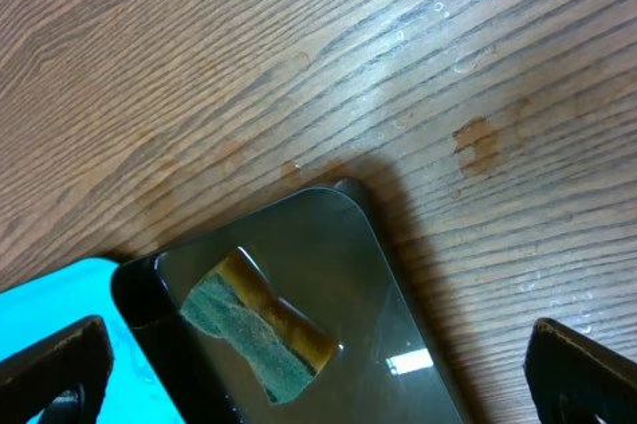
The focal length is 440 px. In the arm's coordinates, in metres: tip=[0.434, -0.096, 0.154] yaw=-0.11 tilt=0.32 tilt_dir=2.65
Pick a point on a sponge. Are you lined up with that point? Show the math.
Sponge: pixel (232, 307)
Spot straight below the gripper: (403, 160)
Error right in the picture ~ -0.093 m
Error up in the picture ~ -0.094 m
Picture right, in the arm's axes = (cos(yaw), sin(yaw)) = (cos(-0.11), sin(-0.11)) = (0.994, -0.110)
Picture up, in the arm's axes = (-sin(yaw), cos(yaw)) = (0.110, 0.994)
Move = error right * picture right + error up * picture up = -0.093 * (0.994, -0.110) + (-0.094) * (0.110, 0.994) = (-0.103, -0.083) m
Goal = tip + move = (0.434, -0.096) + (-0.103, -0.083) = (0.331, -0.179) m
Distance to move = sqrt((-0.103)**2 + (-0.083)**2) = 0.132 m
Lined up (within 0.02 m)? 0.132 >= 0.02, so no
